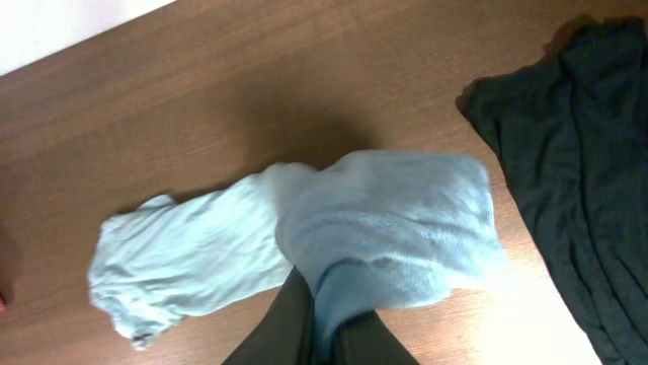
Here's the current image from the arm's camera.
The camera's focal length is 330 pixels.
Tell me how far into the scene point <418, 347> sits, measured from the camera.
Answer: 442 mm.
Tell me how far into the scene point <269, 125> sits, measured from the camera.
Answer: 486 mm.
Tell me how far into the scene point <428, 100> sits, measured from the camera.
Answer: 450 mm.
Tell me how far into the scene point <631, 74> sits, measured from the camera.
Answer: 388 mm.
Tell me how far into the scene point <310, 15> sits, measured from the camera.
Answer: 481 mm.
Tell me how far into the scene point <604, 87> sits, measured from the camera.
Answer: 394 mm.
